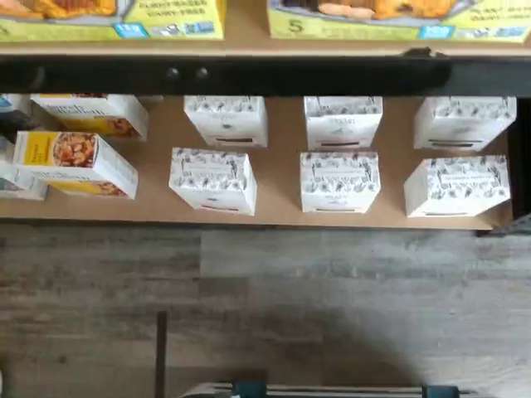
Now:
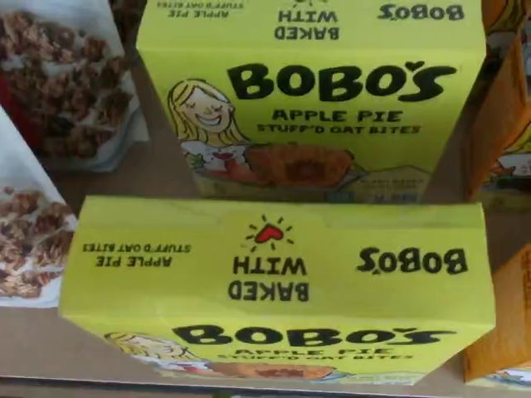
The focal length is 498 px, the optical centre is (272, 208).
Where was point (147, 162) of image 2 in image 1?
out of view
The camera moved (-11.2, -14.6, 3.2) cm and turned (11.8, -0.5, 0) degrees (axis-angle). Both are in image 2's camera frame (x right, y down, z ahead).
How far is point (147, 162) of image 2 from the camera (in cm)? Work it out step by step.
Same point in image 1: out of view, so can't triangulate
Depth ≈ 38.3 cm
